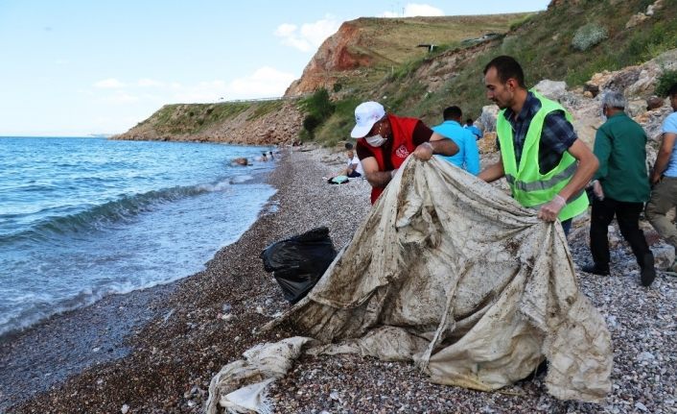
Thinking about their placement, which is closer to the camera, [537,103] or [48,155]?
[537,103]

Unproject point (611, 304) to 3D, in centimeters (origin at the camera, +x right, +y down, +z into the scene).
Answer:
(257, 92, 449)

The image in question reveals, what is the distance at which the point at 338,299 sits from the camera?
156 inches

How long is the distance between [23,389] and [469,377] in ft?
14.0

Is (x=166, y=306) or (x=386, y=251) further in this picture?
(x=166, y=306)

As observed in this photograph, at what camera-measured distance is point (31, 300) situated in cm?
705

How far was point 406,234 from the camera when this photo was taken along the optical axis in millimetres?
3676

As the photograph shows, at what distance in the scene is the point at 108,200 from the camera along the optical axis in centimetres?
1747

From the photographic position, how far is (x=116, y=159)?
151ft

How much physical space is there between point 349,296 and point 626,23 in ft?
66.2

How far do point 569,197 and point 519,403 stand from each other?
54.5 inches

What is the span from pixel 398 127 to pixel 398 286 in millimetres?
1364

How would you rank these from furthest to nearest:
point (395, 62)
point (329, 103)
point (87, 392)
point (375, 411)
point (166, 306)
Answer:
point (395, 62)
point (329, 103)
point (166, 306)
point (87, 392)
point (375, 411)

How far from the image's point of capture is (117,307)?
675 centimetres

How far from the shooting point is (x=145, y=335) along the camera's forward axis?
18.5ft

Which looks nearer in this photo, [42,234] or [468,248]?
[468,248]

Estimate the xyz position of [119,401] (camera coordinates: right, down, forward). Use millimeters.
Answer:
(-1897, 1677, 4121)

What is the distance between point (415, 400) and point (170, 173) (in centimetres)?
2978

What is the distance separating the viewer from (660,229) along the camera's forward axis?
5316mm

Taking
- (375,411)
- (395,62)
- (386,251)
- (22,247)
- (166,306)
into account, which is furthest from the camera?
(395,62)

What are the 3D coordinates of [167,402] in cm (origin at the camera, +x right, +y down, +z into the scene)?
(-142, 162, 394)

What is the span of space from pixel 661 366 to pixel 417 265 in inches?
72.6

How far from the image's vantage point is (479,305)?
11.0 feet
